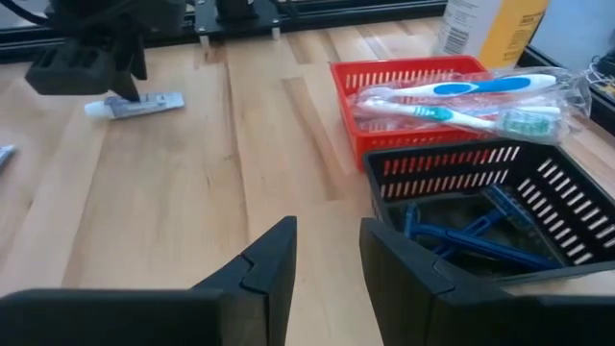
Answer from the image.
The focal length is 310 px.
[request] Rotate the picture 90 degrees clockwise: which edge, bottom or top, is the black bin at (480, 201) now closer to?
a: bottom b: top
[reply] a
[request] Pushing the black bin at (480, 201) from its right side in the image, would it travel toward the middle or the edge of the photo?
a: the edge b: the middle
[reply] b
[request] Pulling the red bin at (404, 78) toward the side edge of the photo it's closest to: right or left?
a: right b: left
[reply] a
